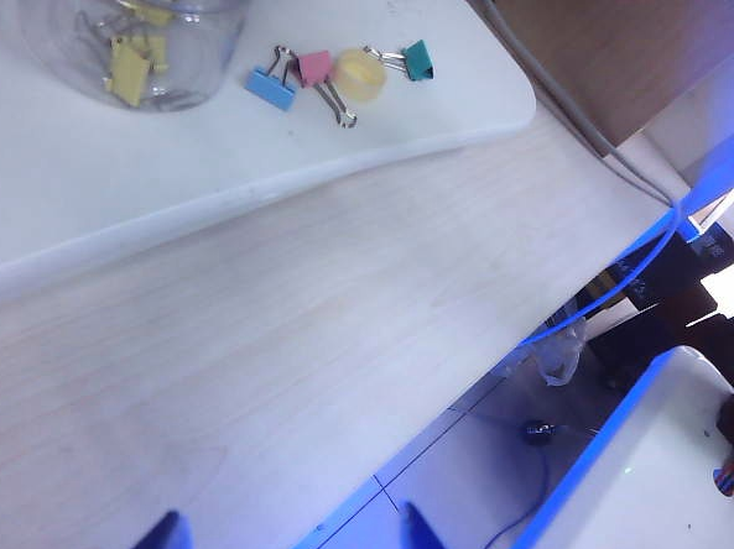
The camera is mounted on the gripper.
If the teal clip at [418, 58] is going to bump into the blue clip at [270, 88] by moving sideways, it has to move which way in the picture, left or right? Format: JSON Answer: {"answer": "left"}
Suppose the teal clip at [418, 58] were carried across to the other side of the gripper. Would the gripper then be to the right of it, as the camera sees it? Format: JSON Answer: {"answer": "yes"}
